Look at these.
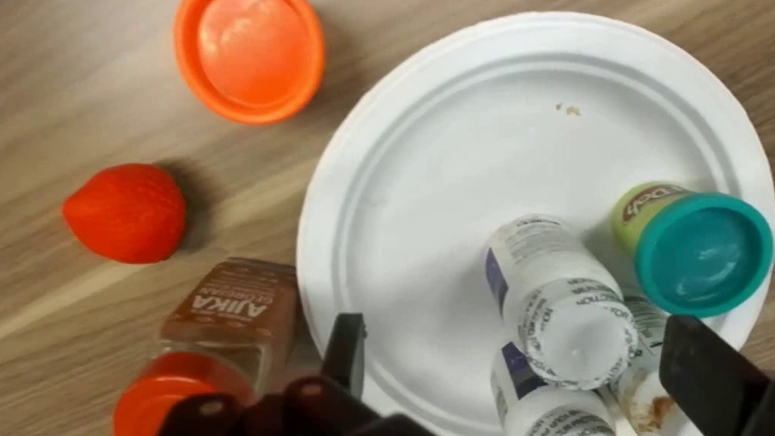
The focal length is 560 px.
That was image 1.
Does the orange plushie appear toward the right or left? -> Left
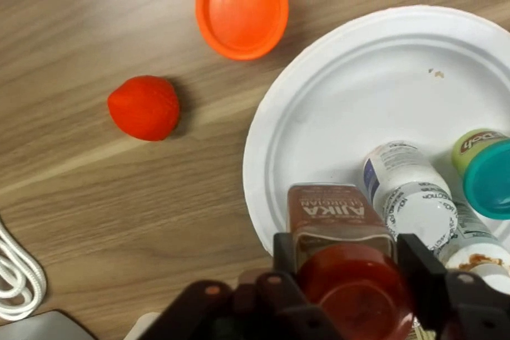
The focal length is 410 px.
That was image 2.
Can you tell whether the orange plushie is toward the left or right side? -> Left
